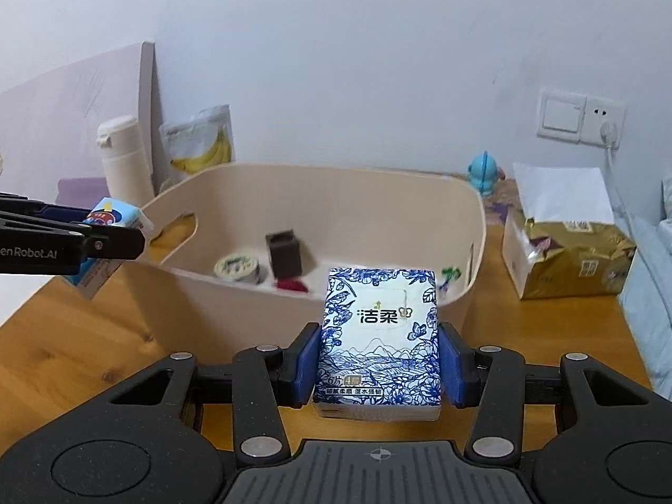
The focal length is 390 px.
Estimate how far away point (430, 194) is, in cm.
38.2
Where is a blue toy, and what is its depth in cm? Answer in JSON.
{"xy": [484, 172], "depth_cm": 60.9}
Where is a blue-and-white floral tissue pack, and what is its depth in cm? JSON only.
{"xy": [378, 352], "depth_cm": 12.7}
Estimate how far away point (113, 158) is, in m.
0.42
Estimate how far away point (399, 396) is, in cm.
11.8
